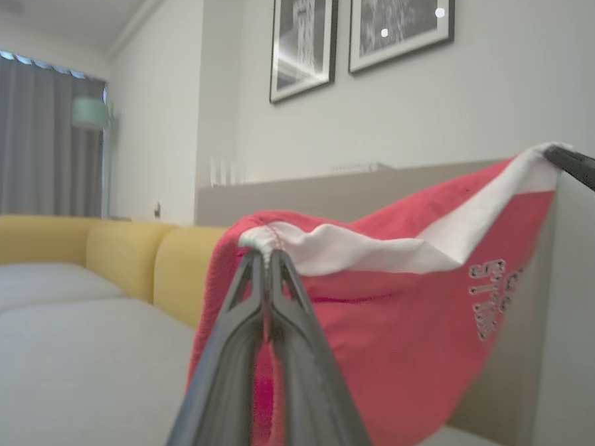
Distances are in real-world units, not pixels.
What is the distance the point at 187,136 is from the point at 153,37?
1.023 meters

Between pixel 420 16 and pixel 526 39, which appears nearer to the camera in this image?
pixel 526 39

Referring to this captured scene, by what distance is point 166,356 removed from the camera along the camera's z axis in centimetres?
76.5

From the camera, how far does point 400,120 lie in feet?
4.176

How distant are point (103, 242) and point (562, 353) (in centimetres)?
217.1

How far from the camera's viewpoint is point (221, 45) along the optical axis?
1.875 m

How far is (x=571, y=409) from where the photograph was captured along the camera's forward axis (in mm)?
863

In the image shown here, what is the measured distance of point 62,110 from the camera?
280.3cm

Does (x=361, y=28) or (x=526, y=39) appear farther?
(x=361, y=28)

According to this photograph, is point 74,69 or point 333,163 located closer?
point 333,163

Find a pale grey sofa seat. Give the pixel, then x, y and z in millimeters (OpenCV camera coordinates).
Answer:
[58,353], at (-583, 320, 718)

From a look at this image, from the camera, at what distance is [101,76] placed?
3.014 metres

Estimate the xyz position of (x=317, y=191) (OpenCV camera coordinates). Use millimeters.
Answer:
(68, -114, 1203)

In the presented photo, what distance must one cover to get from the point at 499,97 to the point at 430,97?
0.711ft

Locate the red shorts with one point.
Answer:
(390, 326)

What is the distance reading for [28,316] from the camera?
960mm

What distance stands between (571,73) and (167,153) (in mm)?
1940

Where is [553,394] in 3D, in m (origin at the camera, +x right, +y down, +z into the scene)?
(0.682, 0.459, 0.889)

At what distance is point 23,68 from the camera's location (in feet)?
8.448
